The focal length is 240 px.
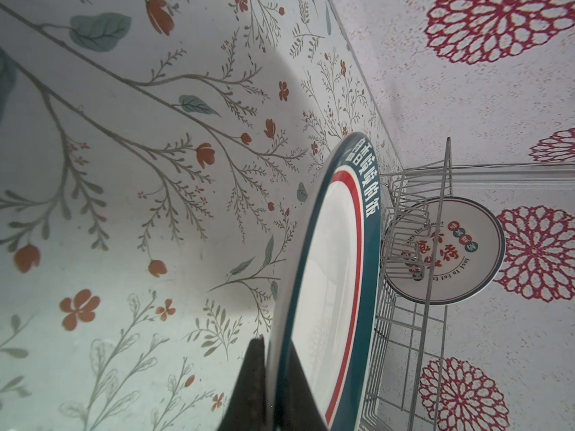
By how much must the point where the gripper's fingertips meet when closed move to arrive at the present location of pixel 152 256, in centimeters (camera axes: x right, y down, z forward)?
(-7.2, -2.8, 4.3)

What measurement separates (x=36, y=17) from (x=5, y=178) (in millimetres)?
63

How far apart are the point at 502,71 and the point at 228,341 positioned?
1.760ft

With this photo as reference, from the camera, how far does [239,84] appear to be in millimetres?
181

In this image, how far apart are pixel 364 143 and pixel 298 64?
0.140 m

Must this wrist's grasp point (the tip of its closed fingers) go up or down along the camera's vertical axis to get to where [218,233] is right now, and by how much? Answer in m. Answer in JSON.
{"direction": "up", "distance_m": 0.038}

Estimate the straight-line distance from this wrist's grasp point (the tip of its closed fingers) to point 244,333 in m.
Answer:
0.125

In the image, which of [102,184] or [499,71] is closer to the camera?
[102,184]

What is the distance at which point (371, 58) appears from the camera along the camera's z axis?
414 millimetres

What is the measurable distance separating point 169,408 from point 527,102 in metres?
0.656

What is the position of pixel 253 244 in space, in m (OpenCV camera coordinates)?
(-0.031, 0.024, 0.207)

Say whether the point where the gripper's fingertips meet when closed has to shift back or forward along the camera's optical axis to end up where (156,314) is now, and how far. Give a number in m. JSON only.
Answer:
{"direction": "forward", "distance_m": 0.047}

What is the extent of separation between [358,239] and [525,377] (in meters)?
0.674

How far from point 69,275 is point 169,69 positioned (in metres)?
0.115

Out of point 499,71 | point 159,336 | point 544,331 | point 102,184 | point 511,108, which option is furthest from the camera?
point 544,331

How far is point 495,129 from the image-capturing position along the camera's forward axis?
0.539 m

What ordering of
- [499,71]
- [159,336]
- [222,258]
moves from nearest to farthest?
[159,336] → [222,258] → [499,71]

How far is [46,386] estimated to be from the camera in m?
0.102

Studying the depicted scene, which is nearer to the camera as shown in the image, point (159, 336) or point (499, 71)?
point (159, 336)

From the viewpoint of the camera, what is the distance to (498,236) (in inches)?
15.57

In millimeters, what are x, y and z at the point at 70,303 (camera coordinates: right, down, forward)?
(-102, 39, 107)

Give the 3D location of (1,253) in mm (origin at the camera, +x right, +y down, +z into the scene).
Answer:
(-113, 14, 88)

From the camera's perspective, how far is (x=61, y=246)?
4.05 inches

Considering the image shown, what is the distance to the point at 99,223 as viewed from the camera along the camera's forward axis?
0.374ft

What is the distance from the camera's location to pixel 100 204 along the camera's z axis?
11.4 centimetres

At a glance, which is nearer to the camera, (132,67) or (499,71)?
(132,67)

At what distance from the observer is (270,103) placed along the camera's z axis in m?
0.212
